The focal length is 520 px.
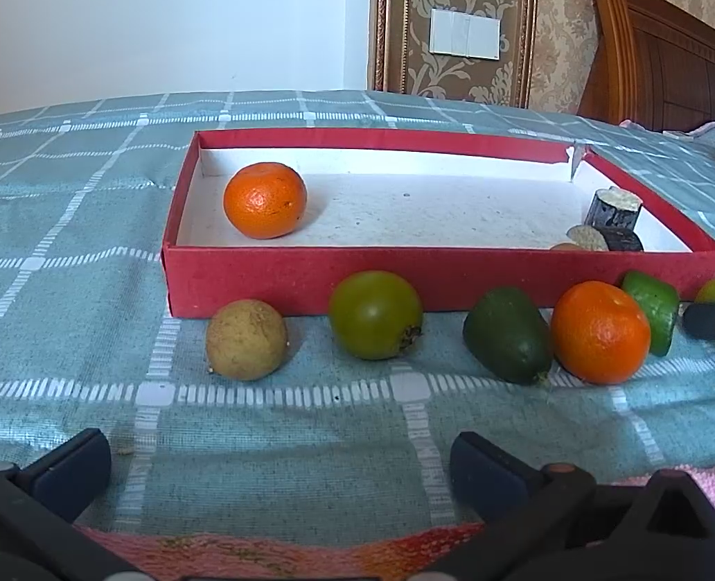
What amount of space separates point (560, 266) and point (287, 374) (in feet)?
0.43

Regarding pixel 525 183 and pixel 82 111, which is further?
pixel 82 111

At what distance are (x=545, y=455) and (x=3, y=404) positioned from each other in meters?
0.19

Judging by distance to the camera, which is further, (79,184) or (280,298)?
(79,184)

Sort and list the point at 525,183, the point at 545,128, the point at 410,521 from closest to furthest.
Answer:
the point at 410,521
the point at 525,183
the point at 545,128

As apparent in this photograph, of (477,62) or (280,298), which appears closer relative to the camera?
(280,298)

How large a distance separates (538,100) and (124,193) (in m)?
1.10

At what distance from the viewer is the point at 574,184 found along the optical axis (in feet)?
1.35

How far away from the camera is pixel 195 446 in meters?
0.15

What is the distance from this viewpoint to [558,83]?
45.38 inches

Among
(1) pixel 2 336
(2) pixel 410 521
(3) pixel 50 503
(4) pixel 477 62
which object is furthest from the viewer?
(4) pixel 477 62

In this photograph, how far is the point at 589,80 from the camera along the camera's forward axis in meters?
1.14

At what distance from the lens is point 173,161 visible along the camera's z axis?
1.262ft

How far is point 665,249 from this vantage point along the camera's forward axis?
1.021 feet

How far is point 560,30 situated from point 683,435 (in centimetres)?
120.1

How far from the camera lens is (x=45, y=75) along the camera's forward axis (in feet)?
2.33

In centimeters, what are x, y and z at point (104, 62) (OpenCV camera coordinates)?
(-41.9, -40.1, 75.1)

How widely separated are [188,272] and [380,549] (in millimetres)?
127

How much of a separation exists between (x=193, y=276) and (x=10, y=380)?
84mm

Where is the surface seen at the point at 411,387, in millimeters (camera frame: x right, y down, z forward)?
(20, 35, 184)

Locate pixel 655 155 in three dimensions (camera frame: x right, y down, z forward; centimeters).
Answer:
(42.5, -18.9, 62.3)

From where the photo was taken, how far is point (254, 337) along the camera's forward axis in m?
0.17

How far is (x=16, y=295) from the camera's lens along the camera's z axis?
0.21 meters
